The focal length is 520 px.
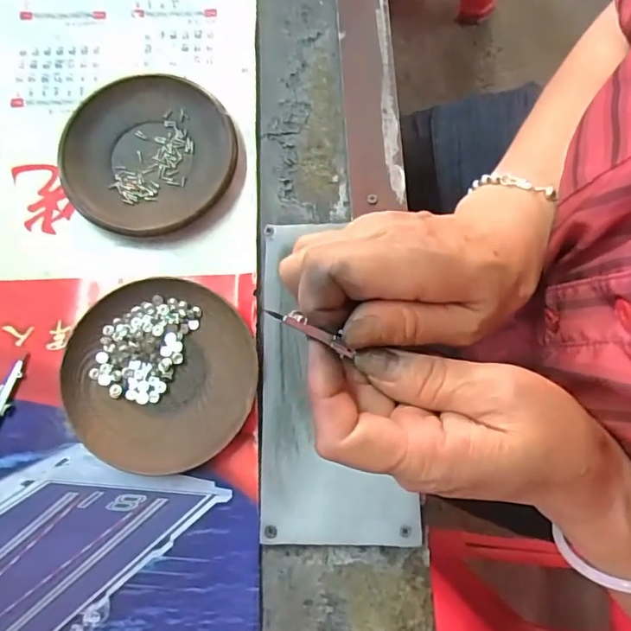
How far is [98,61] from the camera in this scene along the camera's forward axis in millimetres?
374

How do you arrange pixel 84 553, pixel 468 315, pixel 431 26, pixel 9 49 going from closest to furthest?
pixel 468 315
pixel 84 553
pixel 9 49
pixel 431 26

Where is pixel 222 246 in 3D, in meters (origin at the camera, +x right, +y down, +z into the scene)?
(-0.062, -0.046, 0.343)

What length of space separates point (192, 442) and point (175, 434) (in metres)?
0.012

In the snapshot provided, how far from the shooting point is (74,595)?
29.9cm

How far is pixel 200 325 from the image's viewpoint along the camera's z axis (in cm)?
32.4

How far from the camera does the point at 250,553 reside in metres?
0.303

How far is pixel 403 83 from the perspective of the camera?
47.19 inches

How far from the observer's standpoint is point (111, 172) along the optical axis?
34.8 cm

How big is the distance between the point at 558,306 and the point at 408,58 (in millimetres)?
1103

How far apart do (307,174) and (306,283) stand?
179mm

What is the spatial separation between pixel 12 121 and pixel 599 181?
1.218ft

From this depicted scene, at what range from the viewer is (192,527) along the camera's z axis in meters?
0.307

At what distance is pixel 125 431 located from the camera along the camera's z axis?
0.309m

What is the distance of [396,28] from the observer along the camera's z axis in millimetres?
1133

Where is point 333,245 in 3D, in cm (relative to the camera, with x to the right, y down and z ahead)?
(0.7, -2.8, 20.6)

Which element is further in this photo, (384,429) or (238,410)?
(238,410)

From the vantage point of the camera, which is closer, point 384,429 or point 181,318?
point 384,429

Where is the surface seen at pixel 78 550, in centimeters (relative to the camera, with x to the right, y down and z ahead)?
(-14.0, 13.8, 30.4)

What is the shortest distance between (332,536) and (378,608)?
0.050 meters

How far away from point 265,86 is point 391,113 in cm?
9.2

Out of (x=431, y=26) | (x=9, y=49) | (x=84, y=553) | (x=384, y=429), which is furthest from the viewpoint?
(x=431, y=26)

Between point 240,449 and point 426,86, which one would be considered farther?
point 426,86
